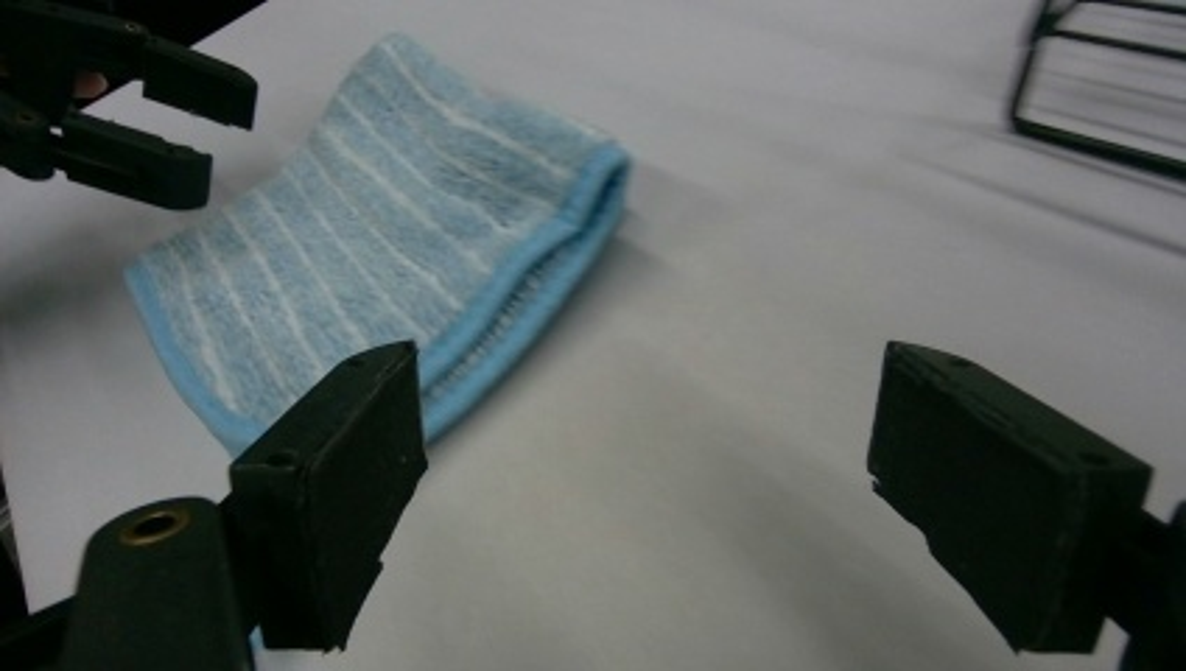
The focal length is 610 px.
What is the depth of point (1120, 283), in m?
0.154
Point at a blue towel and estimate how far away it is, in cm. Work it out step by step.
Position in the image: (420, 233)
Endpoints: (207, 421), (550, 112)
Span in pixels = √((550 − 207)² + (421 − 112)²) = 462 px
True span ≈ 15.8 cm
Depth = focal length × true span / span in pixels = 610 × 15.8 / 462 = 20.9 cm
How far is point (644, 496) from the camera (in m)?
0.153
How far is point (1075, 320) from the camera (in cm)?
15.1
